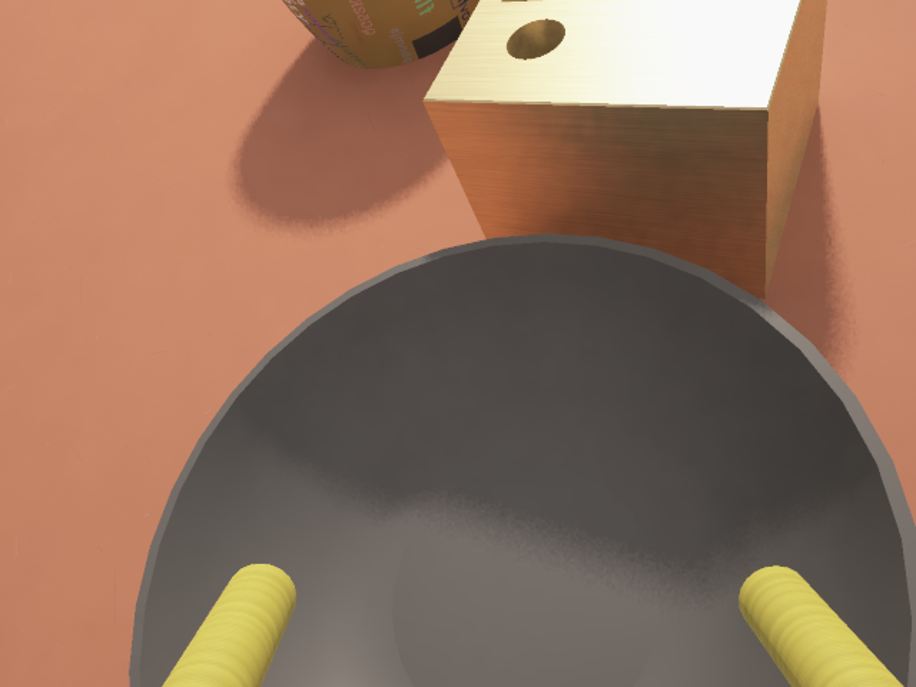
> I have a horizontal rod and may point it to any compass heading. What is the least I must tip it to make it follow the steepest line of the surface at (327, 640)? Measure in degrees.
33
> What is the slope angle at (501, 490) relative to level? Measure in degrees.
0
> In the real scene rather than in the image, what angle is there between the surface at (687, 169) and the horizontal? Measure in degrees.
90
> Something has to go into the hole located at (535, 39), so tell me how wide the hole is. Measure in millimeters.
17
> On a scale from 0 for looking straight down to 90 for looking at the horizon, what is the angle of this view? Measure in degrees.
38
